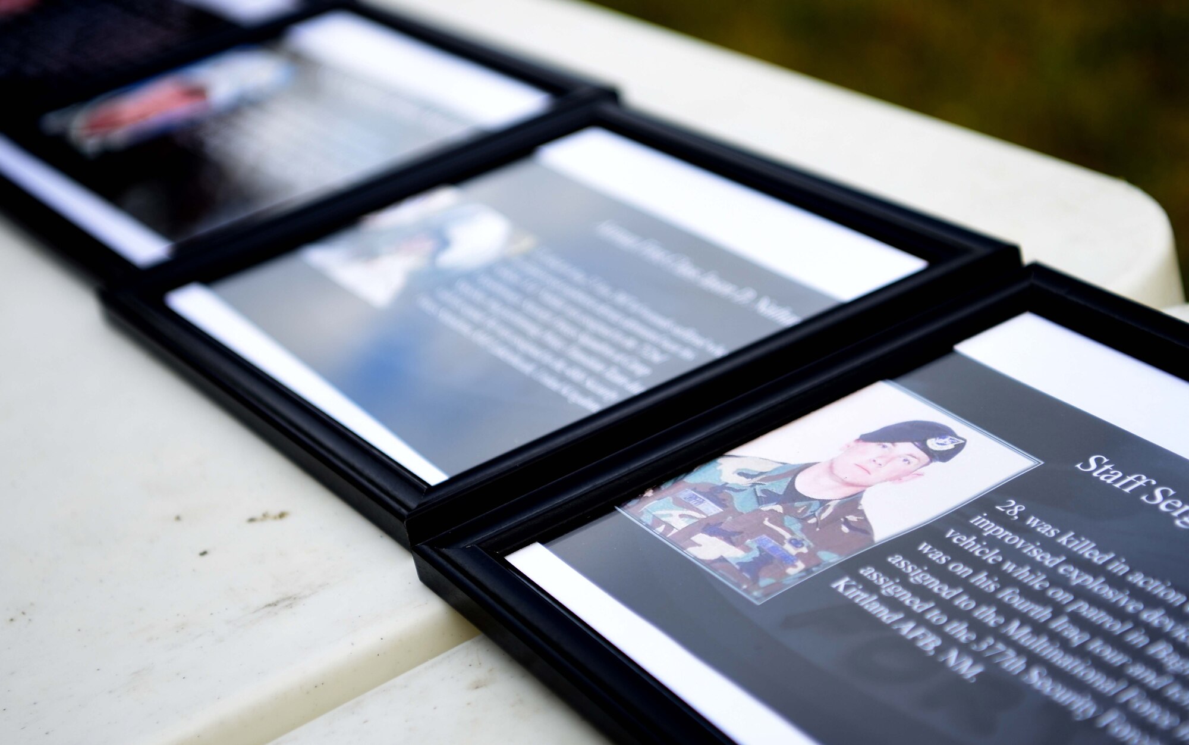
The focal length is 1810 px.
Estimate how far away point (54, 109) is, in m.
0.95
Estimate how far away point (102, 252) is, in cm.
81.8
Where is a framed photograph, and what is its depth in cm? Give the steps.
Location: (556, 301)
Edge pixels: (128, 315), (999, 244)
Size in the image = √((999 - 128)² + (315 - 244)²) = 874 px
Real size ≈ 35.3 cm
Depth = focal length · real size / size in the image = 1810 · 35.3 / 874 = 73.1 cm
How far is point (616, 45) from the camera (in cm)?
101.0
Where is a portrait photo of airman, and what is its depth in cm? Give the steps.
Location: (825, 488)
Edge pixels: (657, 538), (1000, 438)
Size in the image = √((1000 - 657)² + (538 - 438)²) = 357 px
Real size ≈ 12.1 cm
Depth = focal length · real size / size in the image = 1810 · 12.1 / 357 = 61.3 cm
